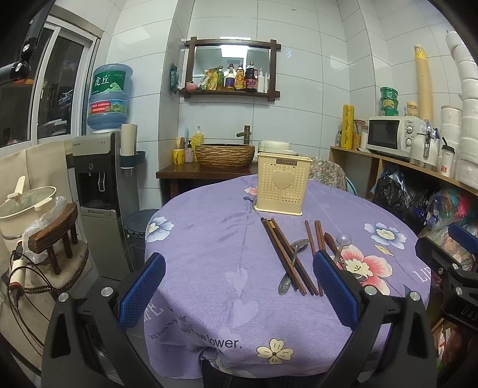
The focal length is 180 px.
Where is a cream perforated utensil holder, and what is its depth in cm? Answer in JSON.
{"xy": [283, 177], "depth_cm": 45.5}
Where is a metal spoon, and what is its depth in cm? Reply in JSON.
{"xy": [299, 244], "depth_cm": 33.3}
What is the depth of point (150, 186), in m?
1.06
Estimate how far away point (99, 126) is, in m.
0.72
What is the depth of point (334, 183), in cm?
102.4
